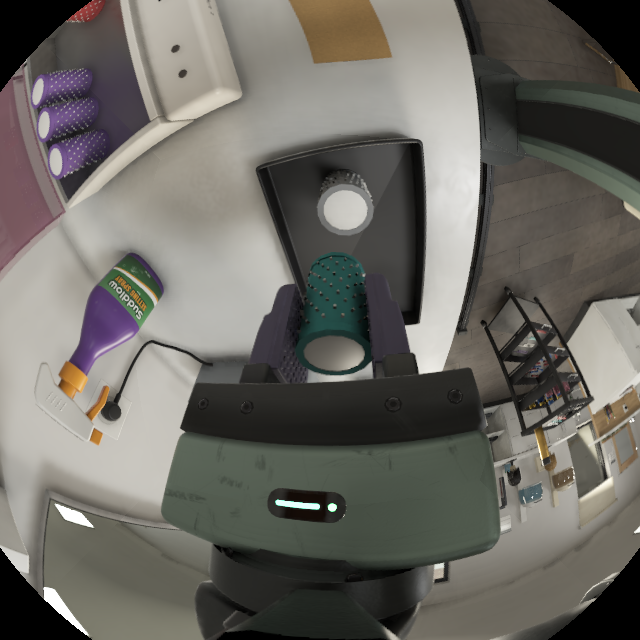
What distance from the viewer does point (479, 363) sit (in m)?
1.82

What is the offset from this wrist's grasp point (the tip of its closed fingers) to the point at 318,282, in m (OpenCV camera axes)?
(-0.010, -0.011, -0.010)

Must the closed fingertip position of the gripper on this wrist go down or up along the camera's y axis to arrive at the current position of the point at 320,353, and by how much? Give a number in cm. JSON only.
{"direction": "down", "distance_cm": 2.3}

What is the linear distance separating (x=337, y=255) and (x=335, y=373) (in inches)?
2.63

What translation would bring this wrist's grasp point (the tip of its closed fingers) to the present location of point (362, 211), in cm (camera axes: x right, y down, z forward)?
(1.8, -6.1, 0.7)

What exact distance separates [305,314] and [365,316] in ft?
0.09

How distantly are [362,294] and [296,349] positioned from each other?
0.138 ft

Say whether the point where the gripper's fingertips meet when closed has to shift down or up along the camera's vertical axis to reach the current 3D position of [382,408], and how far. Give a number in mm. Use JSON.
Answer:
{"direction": "down", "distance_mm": 32}

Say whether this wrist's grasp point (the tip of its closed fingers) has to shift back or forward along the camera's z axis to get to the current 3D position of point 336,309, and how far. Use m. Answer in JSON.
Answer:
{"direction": "back", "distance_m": 0.027}

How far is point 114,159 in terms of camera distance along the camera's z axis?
108mm

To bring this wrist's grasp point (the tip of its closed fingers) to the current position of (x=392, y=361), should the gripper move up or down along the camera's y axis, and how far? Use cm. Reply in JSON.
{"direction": "down", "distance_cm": 2.2}

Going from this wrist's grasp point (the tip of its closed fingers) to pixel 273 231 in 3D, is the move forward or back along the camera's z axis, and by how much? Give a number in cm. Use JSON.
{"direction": "forward", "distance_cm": 8.9}

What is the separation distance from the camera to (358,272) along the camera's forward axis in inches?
5.22

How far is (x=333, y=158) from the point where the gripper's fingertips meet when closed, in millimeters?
129

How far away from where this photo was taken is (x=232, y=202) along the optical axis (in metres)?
0.20

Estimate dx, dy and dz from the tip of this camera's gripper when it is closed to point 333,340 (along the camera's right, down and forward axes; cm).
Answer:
(-0.3, 1.7, -3.1)

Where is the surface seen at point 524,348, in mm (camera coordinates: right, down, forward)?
(1380, 192, 1171)

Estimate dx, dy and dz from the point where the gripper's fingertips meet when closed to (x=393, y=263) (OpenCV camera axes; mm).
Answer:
(68, -51, 103)

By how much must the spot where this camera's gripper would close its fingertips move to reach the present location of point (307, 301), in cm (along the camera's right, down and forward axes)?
(-1.5, -0.1, -1.6)

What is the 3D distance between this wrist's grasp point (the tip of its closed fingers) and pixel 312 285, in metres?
0.02
